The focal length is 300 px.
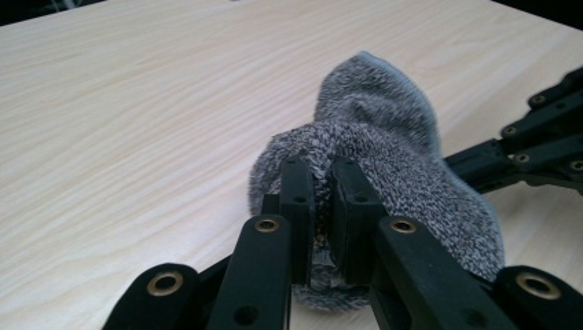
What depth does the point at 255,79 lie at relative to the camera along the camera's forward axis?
10.84 inches

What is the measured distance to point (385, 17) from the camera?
358 millimetres

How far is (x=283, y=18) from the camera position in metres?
0.35

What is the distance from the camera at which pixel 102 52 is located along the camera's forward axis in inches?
11.92

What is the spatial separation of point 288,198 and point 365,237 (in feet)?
0.07

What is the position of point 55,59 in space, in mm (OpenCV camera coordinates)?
(-234, -105, 294)

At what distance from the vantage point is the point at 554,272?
164 millimetres

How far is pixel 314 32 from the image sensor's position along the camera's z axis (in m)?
0.33

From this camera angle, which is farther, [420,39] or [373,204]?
[420,39]

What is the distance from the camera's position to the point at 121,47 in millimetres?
309

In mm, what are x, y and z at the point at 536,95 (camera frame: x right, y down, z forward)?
(141, -40, 170)

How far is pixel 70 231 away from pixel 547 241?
285 millimetres

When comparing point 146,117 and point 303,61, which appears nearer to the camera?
point 146,117

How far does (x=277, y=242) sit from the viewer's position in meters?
0.07

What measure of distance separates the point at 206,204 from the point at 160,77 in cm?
15.3

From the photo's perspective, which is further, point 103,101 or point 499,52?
point 499,52

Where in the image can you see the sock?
(384, 158)

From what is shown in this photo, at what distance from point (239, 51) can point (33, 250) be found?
0.767 ft
